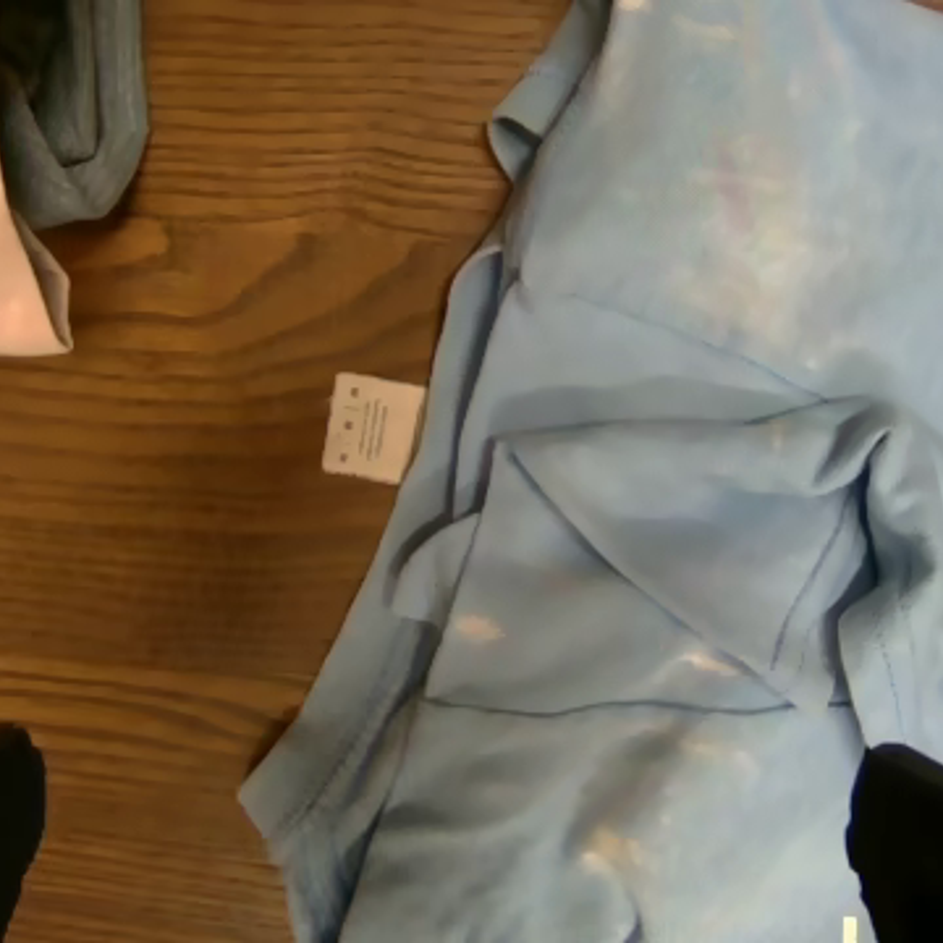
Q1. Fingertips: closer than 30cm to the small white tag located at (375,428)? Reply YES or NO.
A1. YES

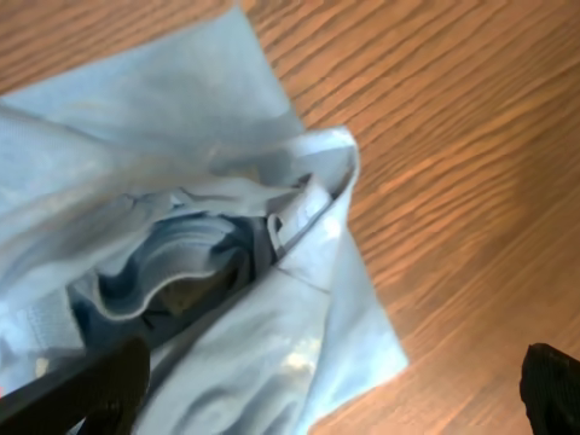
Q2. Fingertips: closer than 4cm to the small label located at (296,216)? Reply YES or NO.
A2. NO

